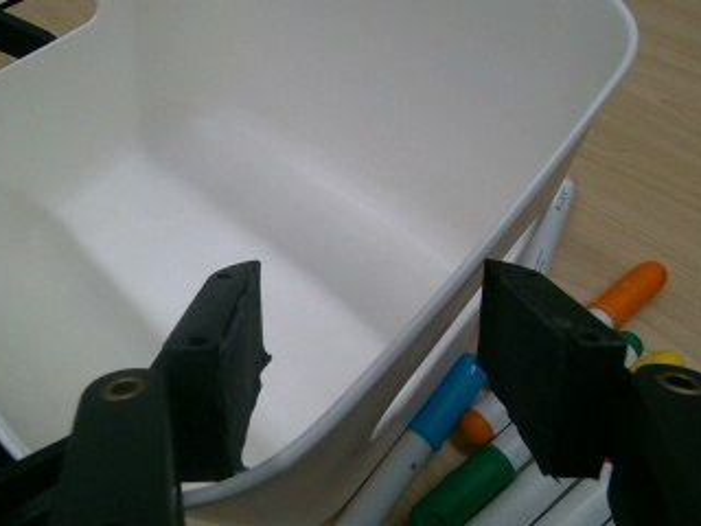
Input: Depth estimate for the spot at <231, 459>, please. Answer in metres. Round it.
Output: 0.07
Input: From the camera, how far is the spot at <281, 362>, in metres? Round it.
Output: 0.23
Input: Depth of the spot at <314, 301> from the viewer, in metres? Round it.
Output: 0.25
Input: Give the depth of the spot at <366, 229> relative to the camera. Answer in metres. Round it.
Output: 0.27
